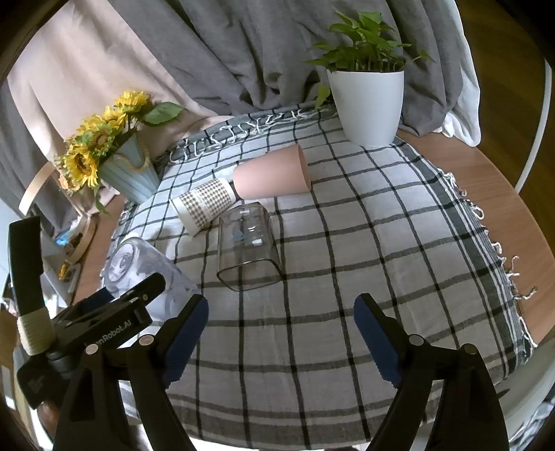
which nearer the surface at (x=322, y=253) vs the surface at (x=364, y=309) = The surface at (x=364, y=309)
farther of the surface at (x=274, y=226) and the surface at (x=204, y=150) = The surface at (x=204, y=150)
lens-to-surface at (x=389, y=111) distance = 11.2 inches
est. distance the surface at (x=274, y=226) to the surface at (x=200, y=191) = 5.0 inches
